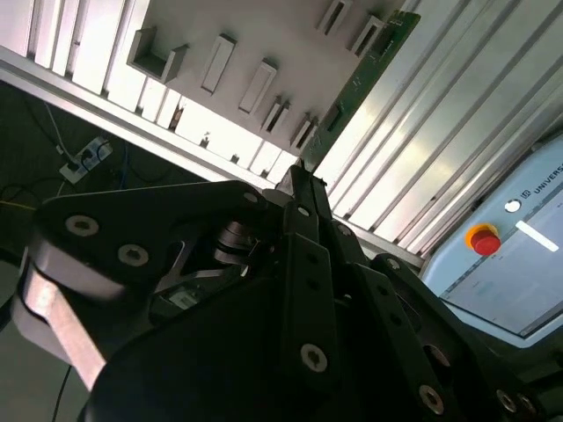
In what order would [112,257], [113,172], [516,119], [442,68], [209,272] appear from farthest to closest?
[113,172]
[516,119]
[442,68]
[209,272]
[112,257]

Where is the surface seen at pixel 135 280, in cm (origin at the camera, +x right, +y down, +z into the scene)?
(-2.8, 1.4, 6.8)

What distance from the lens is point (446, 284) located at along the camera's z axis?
45.7 cm

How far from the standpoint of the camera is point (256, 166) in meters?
0.419

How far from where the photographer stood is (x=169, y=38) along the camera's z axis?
341mm

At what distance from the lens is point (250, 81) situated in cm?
35.9

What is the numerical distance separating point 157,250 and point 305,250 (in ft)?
0.130

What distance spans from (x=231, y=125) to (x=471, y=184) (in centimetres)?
29.2

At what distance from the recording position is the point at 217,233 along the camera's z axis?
0.110m

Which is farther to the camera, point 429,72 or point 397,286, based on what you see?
point 429,72

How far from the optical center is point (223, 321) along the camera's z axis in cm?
7.2

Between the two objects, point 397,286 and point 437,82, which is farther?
point 437,82

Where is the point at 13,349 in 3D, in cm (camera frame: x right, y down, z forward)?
(-111.8, 59.2, 144.5)

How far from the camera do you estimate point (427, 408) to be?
6.3 cm

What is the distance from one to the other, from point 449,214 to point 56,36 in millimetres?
487

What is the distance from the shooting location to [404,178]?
41.8 cm

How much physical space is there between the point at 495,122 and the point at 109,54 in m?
0.419

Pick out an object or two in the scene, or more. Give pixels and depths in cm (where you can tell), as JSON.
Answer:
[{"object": "ram stick", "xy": [369, 66]}, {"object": "grey fixture plate", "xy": [281, 26], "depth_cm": 33.2}]
